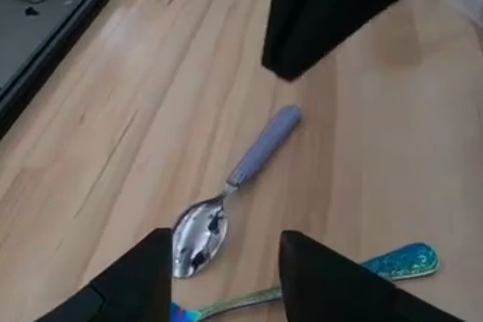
- Tell me whether the jaws would still fall short of the iridescent spoon @ 412,262 once pushed 200 mm along their axis. True or false?
- False.
- Which is nearer the gripper: the silver spoon @ 200,227, or the lavender handle @ 288,117? Answer in a sentence.
- The silver spoon is nearer.
- Does the iridescent spoon @ 412,262 lie left or right of the jaws? Tell me briefly.
- Right, that's it.
